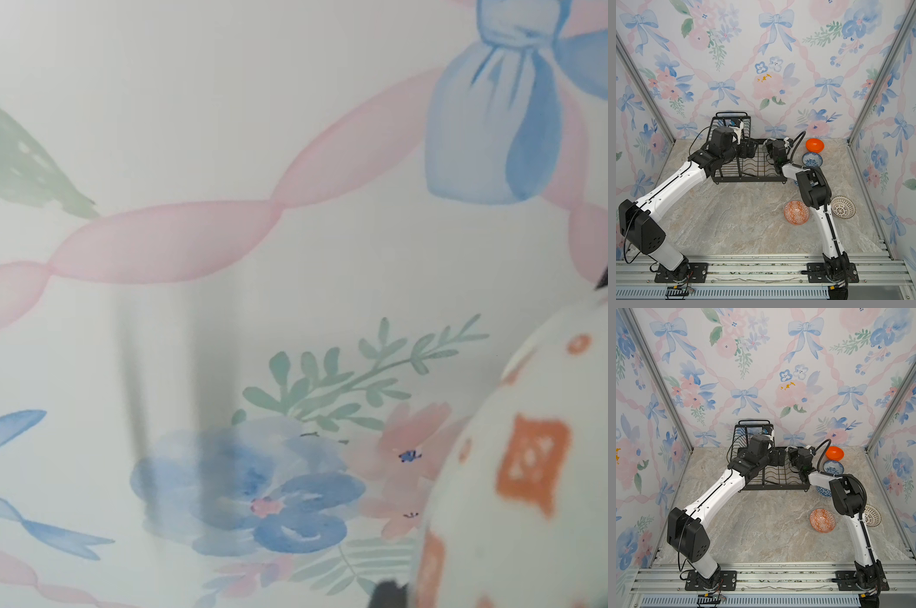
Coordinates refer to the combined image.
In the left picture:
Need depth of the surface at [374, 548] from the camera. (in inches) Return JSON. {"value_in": 16.5}
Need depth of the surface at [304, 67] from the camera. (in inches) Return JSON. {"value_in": 7.4}
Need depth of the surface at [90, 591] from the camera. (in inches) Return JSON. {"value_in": 18.2}
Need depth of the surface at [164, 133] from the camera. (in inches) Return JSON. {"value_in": 8.2}
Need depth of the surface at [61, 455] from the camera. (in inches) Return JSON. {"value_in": 13.6}
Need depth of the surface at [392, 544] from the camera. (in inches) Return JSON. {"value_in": 16.2}
